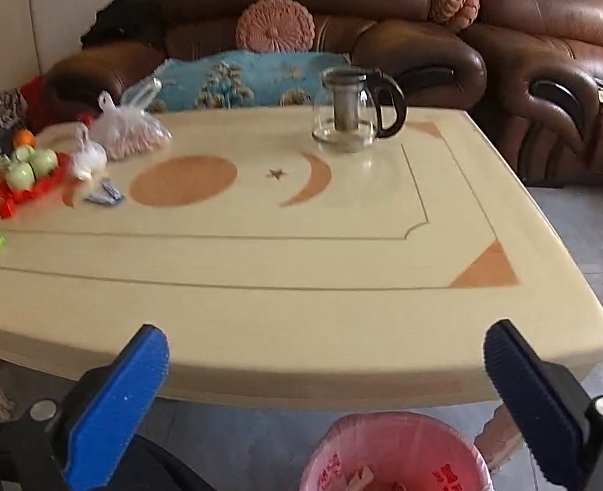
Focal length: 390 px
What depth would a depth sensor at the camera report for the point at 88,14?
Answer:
about 6.4 feet
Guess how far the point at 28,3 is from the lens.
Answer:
about 6.2 feet
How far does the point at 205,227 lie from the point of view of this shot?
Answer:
about 1.9 feet
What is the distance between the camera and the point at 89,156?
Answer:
about 2.3 feet
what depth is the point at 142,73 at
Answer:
about 5.2 feet
